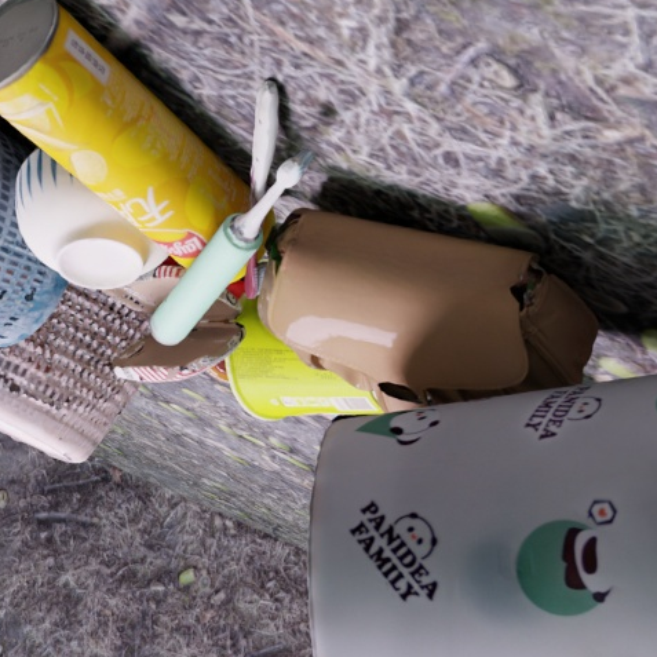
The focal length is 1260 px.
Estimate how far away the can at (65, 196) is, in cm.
93.8
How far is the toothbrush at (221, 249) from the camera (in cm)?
75.4
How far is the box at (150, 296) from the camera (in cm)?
92.7
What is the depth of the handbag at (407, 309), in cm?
76.7
